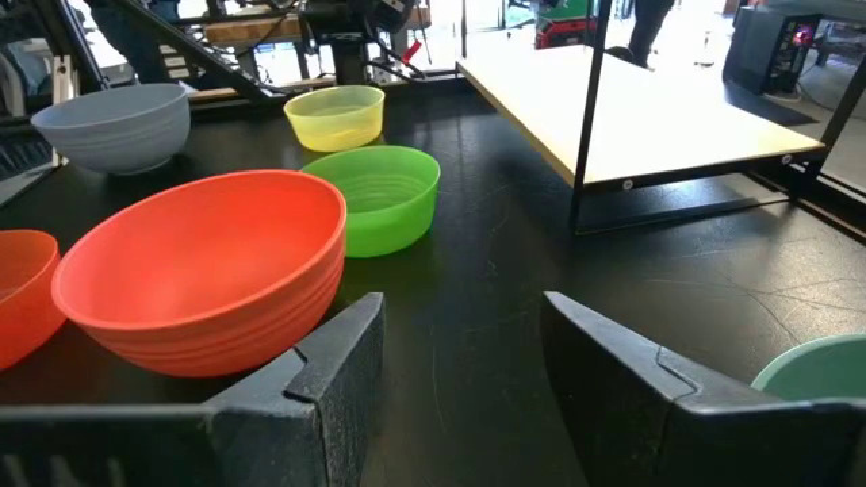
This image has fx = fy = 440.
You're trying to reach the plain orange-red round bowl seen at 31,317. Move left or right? left
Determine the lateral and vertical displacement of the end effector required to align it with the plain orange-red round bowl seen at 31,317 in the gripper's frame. left by 25.9 centimetres / down by 8.2 centimetres
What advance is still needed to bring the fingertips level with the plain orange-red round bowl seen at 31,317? approx. 14.1 centimetres
